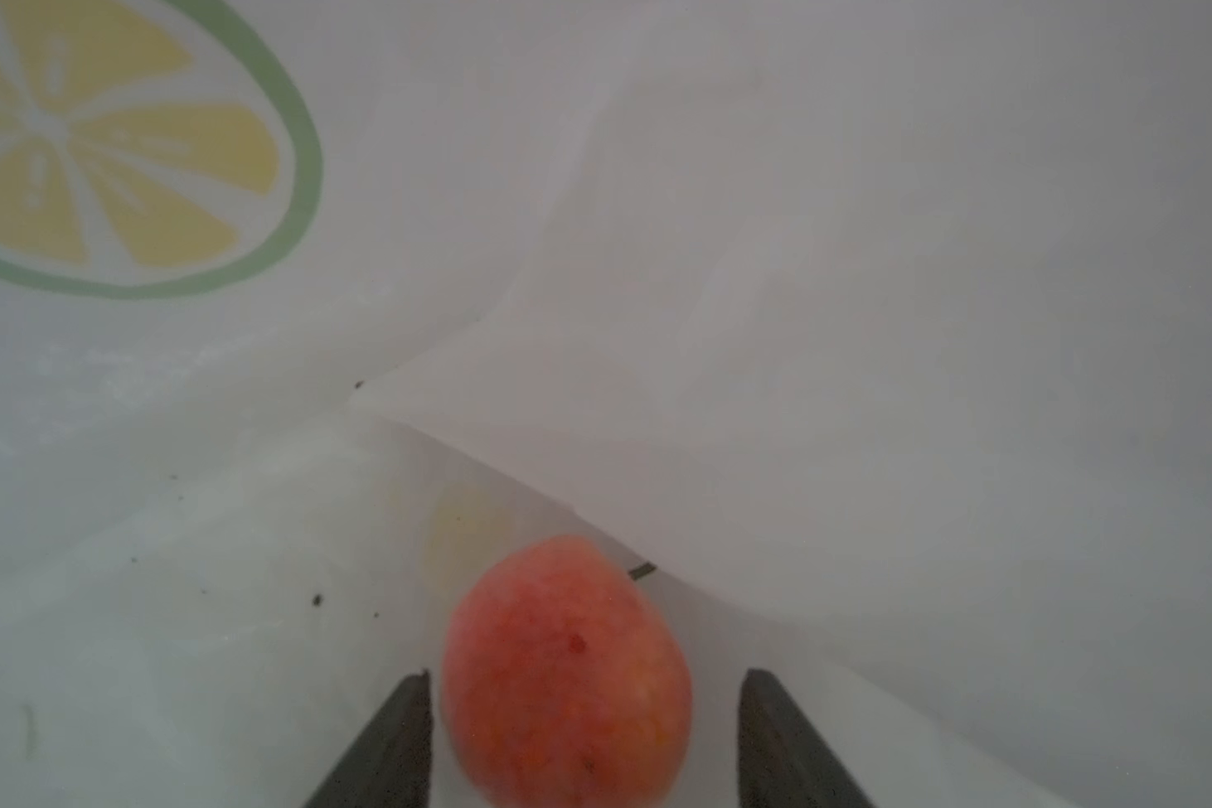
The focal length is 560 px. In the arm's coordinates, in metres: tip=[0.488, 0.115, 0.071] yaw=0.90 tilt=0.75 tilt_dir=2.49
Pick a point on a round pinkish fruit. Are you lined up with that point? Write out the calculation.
Round pinkish fruit: pixel (564, 689)
Going straight down, the gripper lands at: (543, 682)
Error right in the picture ≈ 0.004 m
Error up in the picture ≈ 0.000 m
Picture right, in the arm's axes = (cos(yaw), sin(yaw)) = (cos(0.90), sin(0.90)) = (0.622, 0.783)
Picture up, in the arm's axes = (-sin(yaw), cos(yaw)) = (-0.783, 0.622)
Move = error right × picture right + error up × picture up = 0.004 × (0.622, 0.783) + 0.000 × (-0.783, 0.622) = (0.002, 0.003) m
Target = tip + move = (0.488, 0.115) + (0.002, 0.003) = (0.490, 0.118) m
Length of the move = √(0.002² + 0.003²) = 0.004 m
Lined up (within 0.02 m)? 0.004 < 0.02, so yes
